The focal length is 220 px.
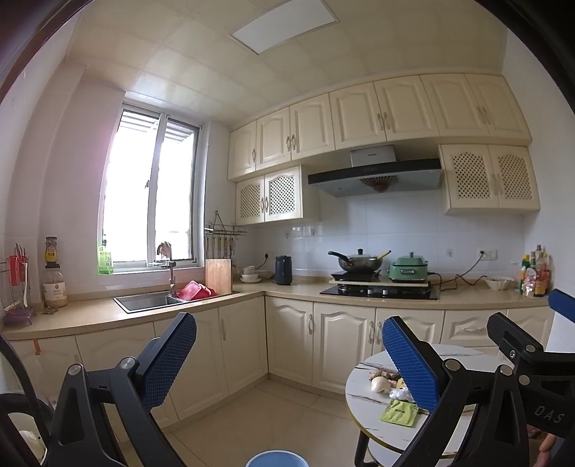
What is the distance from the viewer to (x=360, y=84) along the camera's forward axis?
142.0 centimetres

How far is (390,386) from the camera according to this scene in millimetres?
546

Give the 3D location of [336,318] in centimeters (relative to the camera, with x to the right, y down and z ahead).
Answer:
(31.0, 45.4, 142.5)

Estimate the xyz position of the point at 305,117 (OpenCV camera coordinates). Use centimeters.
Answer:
(14.0, -114.1, 171.3)

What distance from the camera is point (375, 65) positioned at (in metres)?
1.21

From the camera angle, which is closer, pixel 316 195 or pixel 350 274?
pixel 350 274

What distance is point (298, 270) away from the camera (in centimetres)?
224.7

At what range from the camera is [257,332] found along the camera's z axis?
160.6 cm

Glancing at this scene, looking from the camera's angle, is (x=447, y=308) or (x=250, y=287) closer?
(x=447, y=308)

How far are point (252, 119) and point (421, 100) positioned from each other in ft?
5.32

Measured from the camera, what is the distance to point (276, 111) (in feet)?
6.22

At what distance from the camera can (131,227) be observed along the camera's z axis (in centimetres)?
151.1

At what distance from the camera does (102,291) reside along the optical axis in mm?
1114

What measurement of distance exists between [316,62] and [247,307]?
1923mm

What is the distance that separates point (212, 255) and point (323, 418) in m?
1.61

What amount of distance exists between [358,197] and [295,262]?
882 millimetres

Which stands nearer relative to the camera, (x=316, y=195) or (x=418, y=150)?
(x=418, y=150)

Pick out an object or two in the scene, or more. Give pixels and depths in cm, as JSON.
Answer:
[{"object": "green sachet", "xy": [399, 415], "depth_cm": 40.9}]
